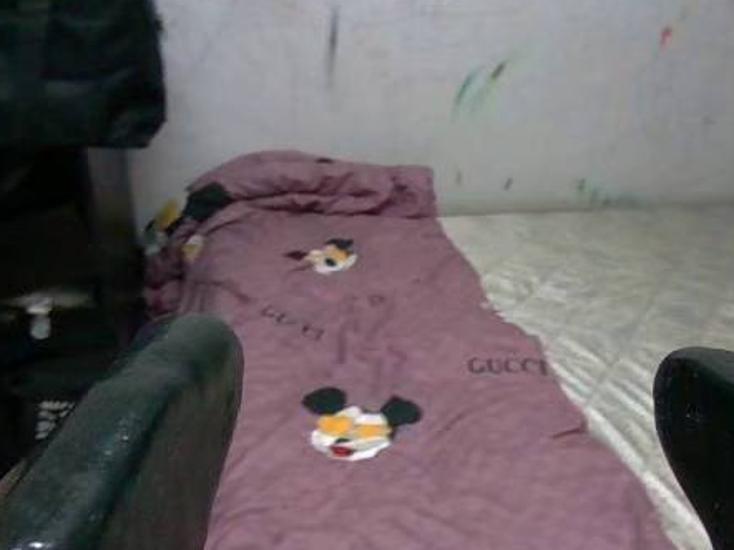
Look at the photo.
> What depth does the camera see the surface at (x=196, y=515) at? In cm, please. Tell me briefly.
The surface at (x=196, y=515) is at a depth of 8.4 cm.
> Do you think the surface at (x=641, y=484) or the surface at (x=362, y=273) is closer to the camera? Answer in a sentence.
Of the two, the surface at (x=641, y=484) and the surface at (x=362, y=273), the one nearest the camera is the surface at (x=641, y=484).
> How much distance separates the camera from the surface at (x=289, y=180)? In cm, please. Answer in a sentence.
The estimated depth of the surface at (x=289, y=180) from the camera is 132.7 cm.
> The surface at (x=533, y=397) from the surface at (x=362, y=273), distance? In cm, please. Answer in a sentence.
The distance of the surface at (x=533, y=397) from the surface at (x=362, y=273) is about 40.3 cm.
> depth of the surface at (x=533, y=397)
In cm, please. Answer in a sentence.
The camera sees the surface at (x=533, y=397) at a depth of 80.8 cm.
